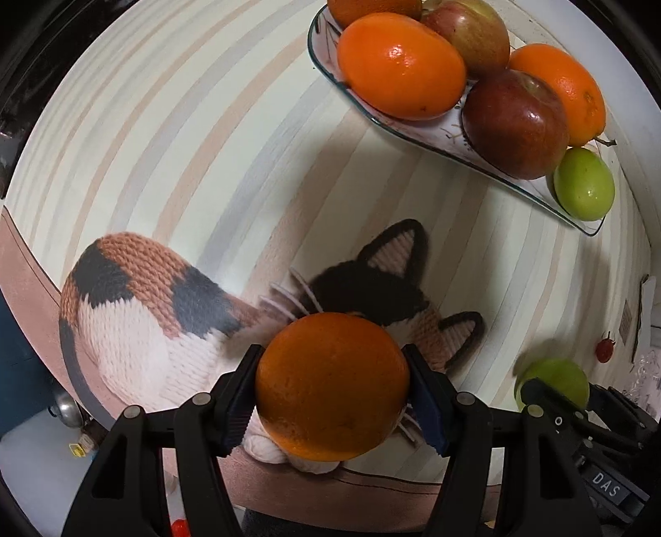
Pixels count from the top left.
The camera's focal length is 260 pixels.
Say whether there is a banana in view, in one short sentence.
No, there is no banana in view.
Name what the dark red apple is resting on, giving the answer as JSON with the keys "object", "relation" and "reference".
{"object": "dark red apple", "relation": "on", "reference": "plate"}
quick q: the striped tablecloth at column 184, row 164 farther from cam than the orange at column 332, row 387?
Yep.
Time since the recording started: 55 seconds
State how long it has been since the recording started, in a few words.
55 seconds
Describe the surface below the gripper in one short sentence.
It is a pale striped surface with a picture of a cat and a pinkish border.
